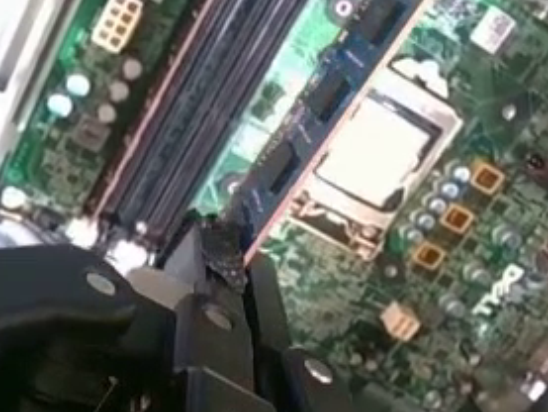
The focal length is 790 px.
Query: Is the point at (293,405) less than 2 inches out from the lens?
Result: no
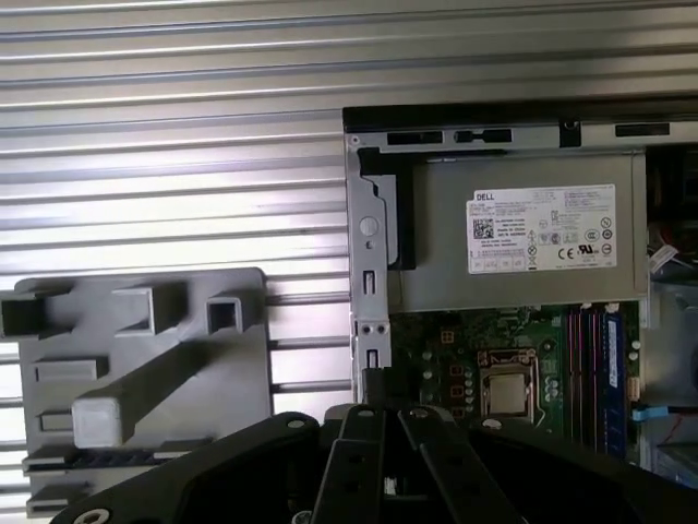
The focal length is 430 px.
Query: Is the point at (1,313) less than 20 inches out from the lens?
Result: yes
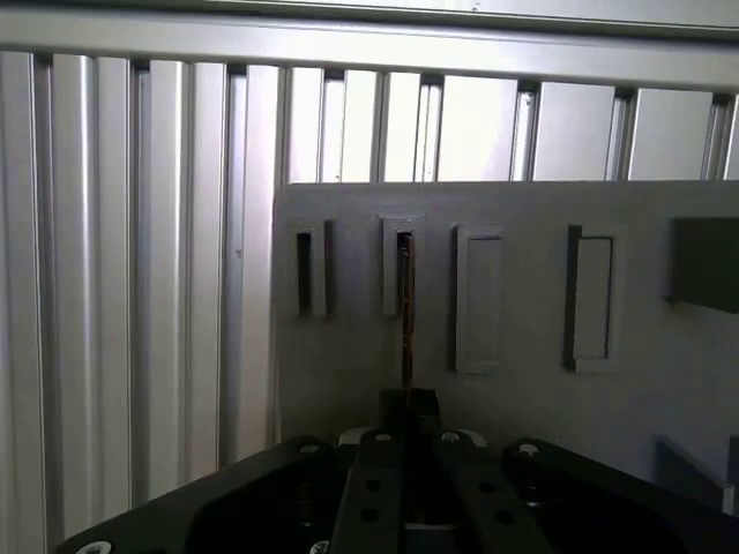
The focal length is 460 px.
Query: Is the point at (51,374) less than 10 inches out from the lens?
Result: yes
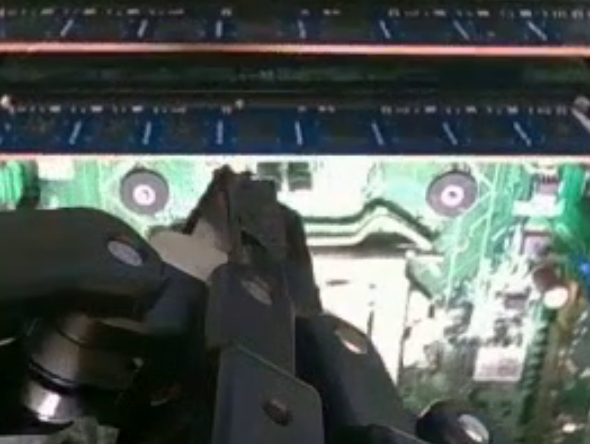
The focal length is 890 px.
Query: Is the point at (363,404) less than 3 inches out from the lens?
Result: no
